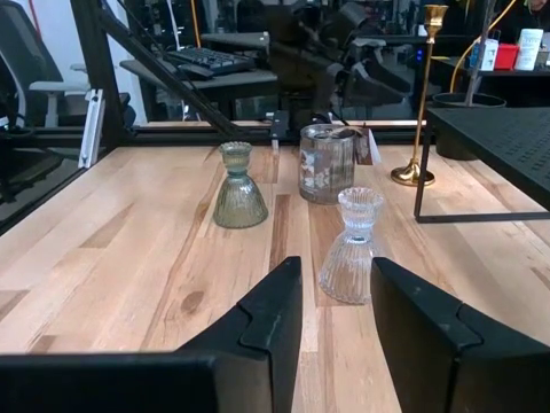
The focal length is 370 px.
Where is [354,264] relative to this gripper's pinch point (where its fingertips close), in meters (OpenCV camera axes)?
(0.053, 0.033, 0.224)

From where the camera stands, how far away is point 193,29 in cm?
214.5

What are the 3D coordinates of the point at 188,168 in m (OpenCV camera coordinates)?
(-0.146, -0.066, 0.650)

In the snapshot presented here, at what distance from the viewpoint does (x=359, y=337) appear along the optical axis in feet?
0.969

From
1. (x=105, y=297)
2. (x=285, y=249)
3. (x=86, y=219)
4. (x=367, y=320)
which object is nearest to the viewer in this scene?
(x=367, y=320)

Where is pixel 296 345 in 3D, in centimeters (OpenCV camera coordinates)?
(0.5, 3.2, 8.5)

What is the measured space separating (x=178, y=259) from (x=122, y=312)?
0.084 meters

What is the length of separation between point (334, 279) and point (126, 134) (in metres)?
0.577

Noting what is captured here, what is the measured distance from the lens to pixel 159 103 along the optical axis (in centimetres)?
290.4

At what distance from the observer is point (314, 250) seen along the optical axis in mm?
410

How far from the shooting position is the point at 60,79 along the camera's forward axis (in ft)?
6.530

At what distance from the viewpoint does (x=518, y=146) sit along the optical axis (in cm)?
28.9

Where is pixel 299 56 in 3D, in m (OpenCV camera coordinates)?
(0.035, -0.209, 0.519)

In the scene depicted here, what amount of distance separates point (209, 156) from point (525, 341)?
66.9 cm

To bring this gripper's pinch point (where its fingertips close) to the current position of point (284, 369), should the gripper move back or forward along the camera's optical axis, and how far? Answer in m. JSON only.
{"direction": "back", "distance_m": 0.037}

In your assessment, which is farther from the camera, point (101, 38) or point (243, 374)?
point (101, 38)

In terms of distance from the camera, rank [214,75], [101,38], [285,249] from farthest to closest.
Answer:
1. [214,75]
2. [101,38]
3. [285,249]

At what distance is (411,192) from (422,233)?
121 mm

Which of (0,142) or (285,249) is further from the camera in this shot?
(0,142)

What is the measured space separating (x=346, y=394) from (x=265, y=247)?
19.8 centimetres

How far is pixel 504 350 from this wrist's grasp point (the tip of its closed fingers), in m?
0.056

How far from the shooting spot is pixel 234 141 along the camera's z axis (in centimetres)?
76.8

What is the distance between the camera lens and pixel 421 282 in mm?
83

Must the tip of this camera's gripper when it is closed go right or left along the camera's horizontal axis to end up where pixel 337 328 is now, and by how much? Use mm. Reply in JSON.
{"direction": "right", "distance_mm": 33}

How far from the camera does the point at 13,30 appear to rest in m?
1.704

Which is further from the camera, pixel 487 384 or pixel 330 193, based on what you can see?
pixel 330 193

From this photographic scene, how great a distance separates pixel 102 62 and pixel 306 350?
64.9 cm
